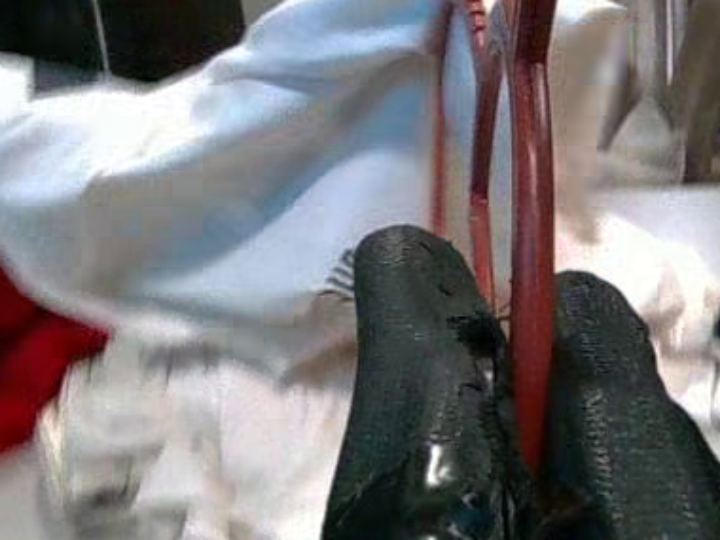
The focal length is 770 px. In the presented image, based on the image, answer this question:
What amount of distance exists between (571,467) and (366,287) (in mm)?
31

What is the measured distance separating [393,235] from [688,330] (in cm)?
39.1

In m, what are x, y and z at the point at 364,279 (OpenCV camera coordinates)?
(0.001, 0.001, 0.085)

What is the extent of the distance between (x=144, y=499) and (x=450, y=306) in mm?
313

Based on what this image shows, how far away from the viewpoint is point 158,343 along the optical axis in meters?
0.375

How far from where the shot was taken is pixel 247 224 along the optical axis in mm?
323

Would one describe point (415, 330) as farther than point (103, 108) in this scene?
No

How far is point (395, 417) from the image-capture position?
63 mm

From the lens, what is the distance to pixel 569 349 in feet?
0.237

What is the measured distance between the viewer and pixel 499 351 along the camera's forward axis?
0.240 feet

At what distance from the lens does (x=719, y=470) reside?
0.062 metres

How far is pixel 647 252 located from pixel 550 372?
44.0 cm

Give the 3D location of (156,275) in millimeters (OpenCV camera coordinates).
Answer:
(-87, 2, 344)

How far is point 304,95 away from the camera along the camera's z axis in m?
0.282

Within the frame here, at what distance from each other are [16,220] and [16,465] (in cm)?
20.7

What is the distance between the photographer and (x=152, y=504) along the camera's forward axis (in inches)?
13.87

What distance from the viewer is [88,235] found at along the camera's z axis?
12.80 inches

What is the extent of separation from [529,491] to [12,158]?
309 millimetres

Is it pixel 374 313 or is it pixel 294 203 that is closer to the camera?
pixel 374 313

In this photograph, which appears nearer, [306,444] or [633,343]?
[633,343]

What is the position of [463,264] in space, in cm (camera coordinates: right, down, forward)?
(1.2, -0.1, 8.6)
